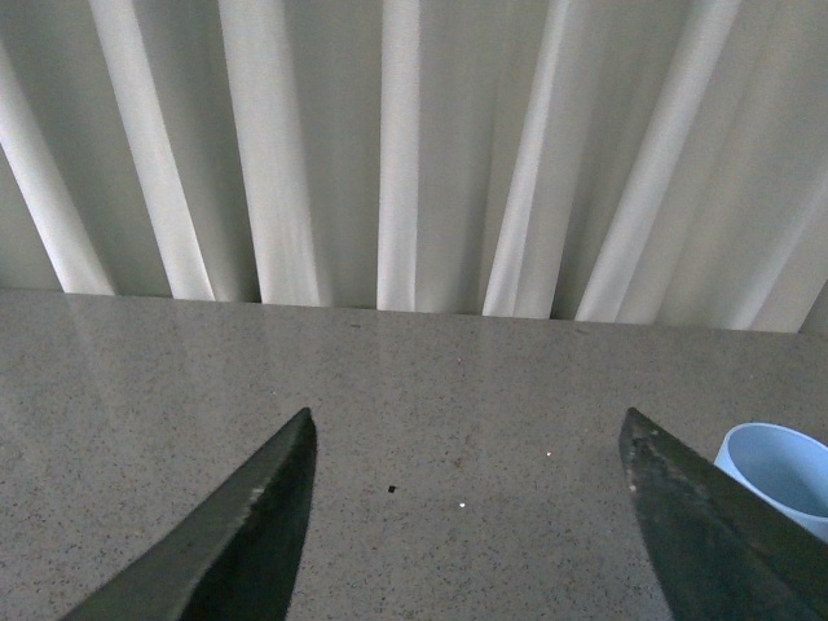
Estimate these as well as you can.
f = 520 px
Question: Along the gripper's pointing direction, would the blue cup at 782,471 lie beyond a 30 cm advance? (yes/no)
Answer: No.

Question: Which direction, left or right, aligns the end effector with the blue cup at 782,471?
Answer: Right.

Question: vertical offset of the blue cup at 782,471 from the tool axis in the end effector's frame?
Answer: Down: 20.2 cm.

